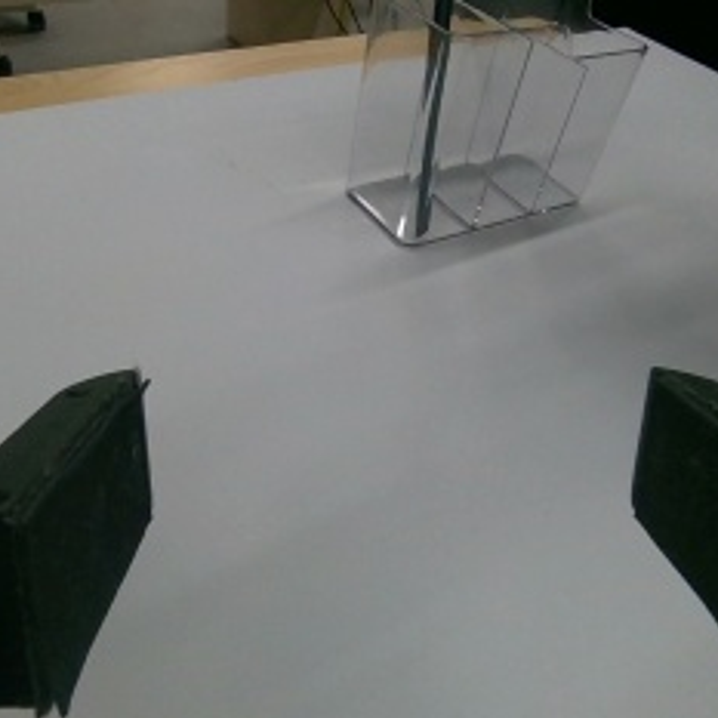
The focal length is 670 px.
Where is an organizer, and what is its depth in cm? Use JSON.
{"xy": [497, 81], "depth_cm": 27.9}
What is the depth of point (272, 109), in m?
0.42
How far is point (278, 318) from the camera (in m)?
0.28
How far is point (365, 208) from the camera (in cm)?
34.1
